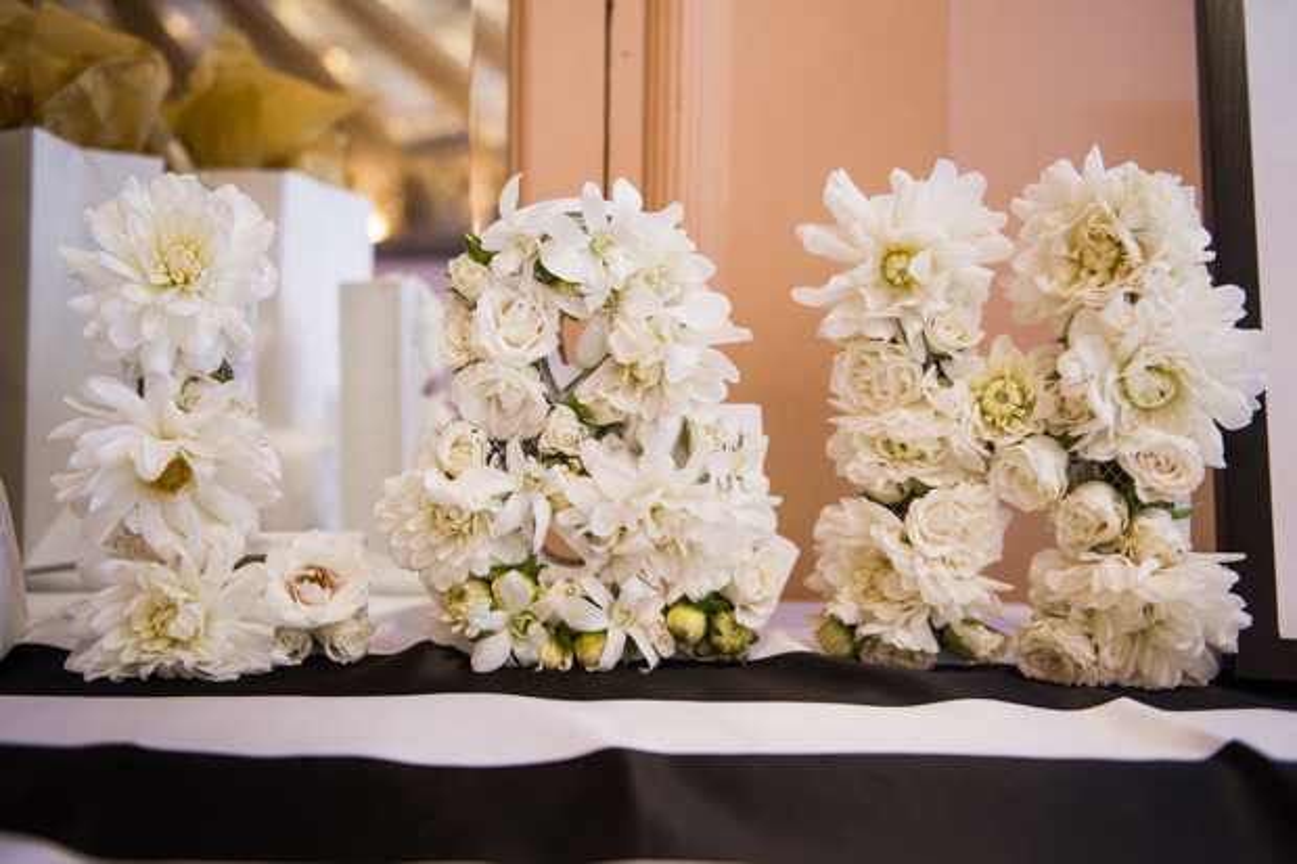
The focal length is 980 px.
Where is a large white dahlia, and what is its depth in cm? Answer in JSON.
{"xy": [174, 275], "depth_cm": 44.0}
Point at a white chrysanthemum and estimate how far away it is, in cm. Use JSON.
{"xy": [166, 467], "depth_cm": 44.2}
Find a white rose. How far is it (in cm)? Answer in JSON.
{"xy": [319, 578], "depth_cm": 48.1}
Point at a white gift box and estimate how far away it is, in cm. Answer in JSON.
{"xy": [304, 333], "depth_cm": 62.5}
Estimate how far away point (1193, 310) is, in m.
0.449
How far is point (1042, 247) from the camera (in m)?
0.480
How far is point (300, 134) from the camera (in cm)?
62.8
